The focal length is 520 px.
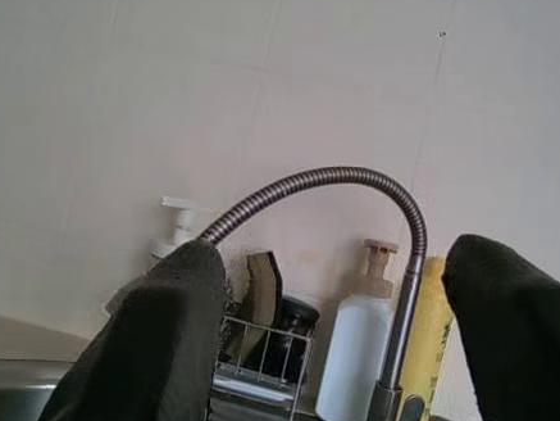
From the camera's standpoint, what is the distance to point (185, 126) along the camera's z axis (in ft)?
1.990

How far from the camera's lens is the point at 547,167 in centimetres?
56.5

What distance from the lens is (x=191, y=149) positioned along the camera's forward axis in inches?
23.72

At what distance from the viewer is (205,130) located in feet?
1.980

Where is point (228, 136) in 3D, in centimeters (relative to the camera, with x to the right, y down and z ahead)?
(-5.8, -8.4, 60.0)

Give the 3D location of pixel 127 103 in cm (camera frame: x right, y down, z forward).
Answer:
(-17.9, -12.6, 61.8)

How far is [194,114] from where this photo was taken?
1.991 feet

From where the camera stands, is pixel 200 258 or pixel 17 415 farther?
pixel 17 415

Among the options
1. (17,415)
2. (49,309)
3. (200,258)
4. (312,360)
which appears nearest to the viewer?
(200,258)

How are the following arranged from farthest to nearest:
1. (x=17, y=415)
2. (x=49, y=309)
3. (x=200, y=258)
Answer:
1. (x=49, y=309)
2. (x=17, y=415)
3. (x=200, y=258)

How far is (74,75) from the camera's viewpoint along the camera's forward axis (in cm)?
63.6

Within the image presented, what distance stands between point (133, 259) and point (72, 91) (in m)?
0.218

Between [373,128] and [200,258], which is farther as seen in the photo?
[373,128]

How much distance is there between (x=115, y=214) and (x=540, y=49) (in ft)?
1.694

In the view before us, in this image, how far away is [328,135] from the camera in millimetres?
589

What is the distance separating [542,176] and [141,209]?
1.478 ft

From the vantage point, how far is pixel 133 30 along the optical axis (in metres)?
0.629

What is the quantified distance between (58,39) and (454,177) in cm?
50.3

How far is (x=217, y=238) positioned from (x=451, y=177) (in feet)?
1.017

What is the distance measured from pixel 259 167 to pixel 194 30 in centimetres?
18.3

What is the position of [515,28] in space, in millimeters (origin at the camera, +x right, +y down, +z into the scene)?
(266, -205, 583)

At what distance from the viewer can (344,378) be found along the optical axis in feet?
1.661

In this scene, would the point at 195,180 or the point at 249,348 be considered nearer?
the point at 249,348
